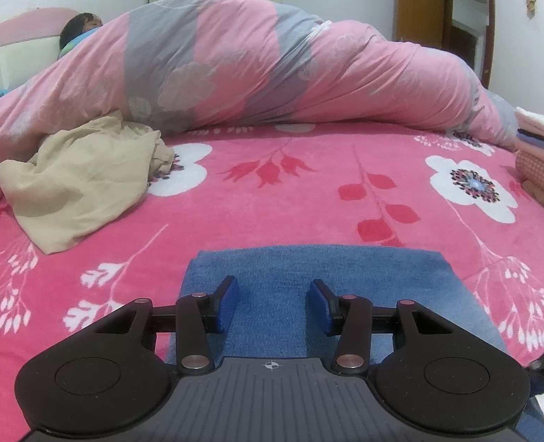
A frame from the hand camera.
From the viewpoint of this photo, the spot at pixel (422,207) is 13.4 inches away.
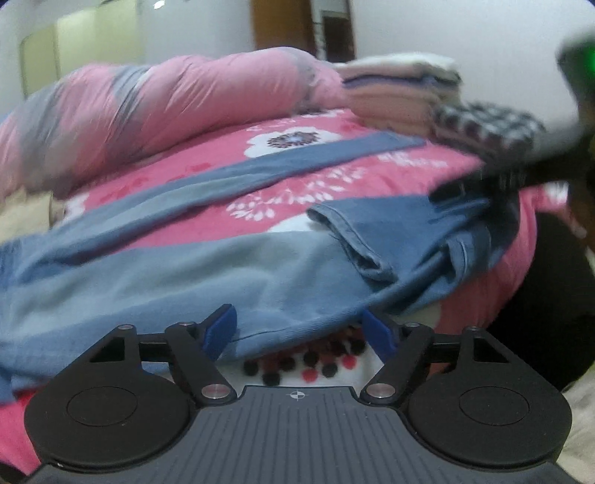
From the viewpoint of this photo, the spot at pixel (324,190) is 13.7 inches away.
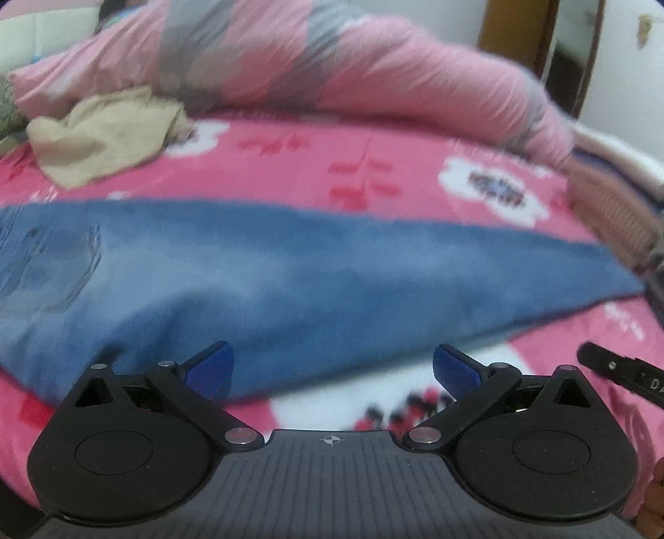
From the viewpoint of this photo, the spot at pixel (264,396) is 6.2 inches away.
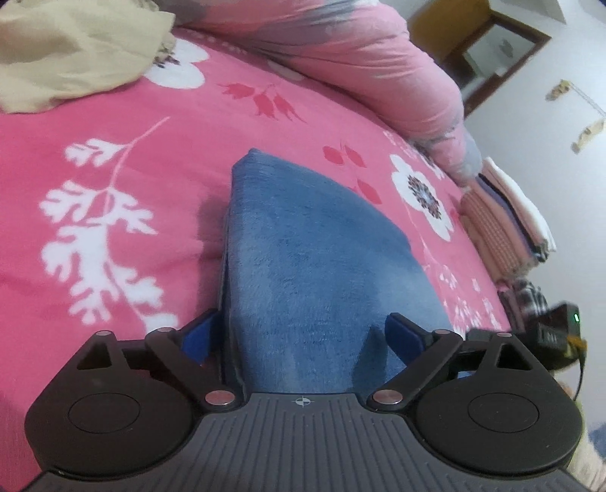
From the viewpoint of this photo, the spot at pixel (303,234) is 6.4 inches away.
